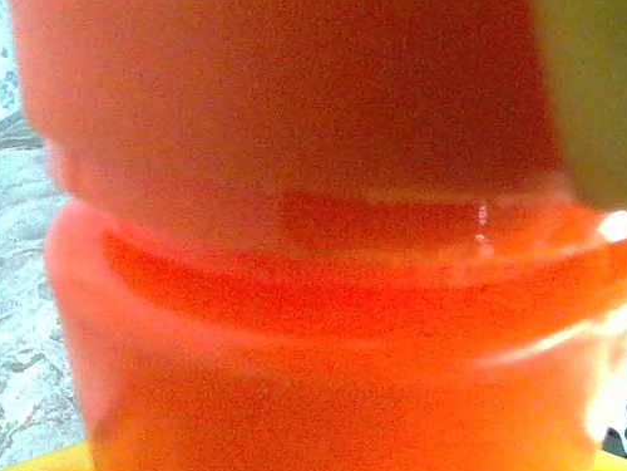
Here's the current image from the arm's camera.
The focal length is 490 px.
Between point 13,180 and point 289,320, how far is it in inches? Reply in plain English. Roughly 23.8 inches in a straight line.
For this image, determine the depth of point 85,94. Use inches. Reply in plain English. Roughly 1.9 inches.
Depth of point 375,197 from the viewer in inches? Reply in plain English. Its depth is about 1.8 inches.
Which has the lower depth value, point 285,195 or point 33,377? Reply in plain English. That would be point 285,195.
